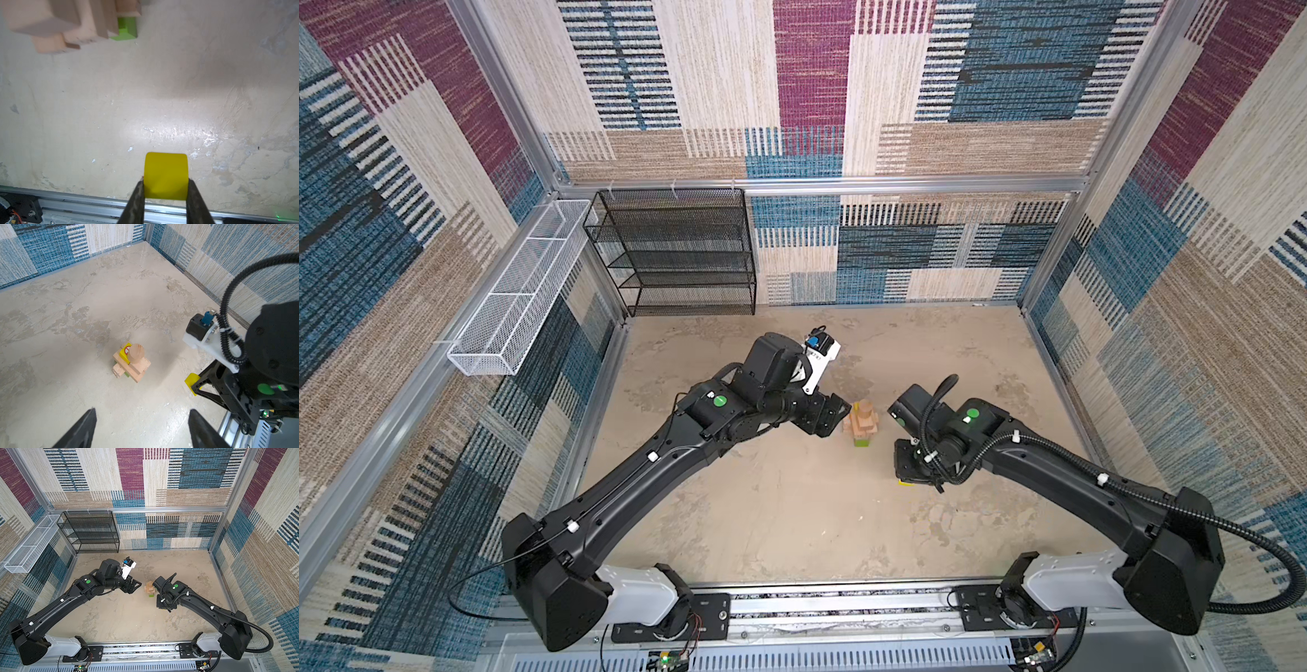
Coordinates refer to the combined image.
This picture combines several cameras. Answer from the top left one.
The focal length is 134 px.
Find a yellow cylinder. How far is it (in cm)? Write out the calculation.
Position in the image: (165, 174)
Endpoints: (143, 175), (188, 177)
Apparent size = sqrt((188 - 143)**2 + (177 - 175)**2) = 45 px
Physical size ~ 3.0 cm
Distance = focal length * physical size / apparent size = 134 * 3.0 / 45 = 8.9 cm
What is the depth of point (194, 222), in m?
0.069
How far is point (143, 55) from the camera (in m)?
0.181
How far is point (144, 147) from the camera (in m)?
0.222
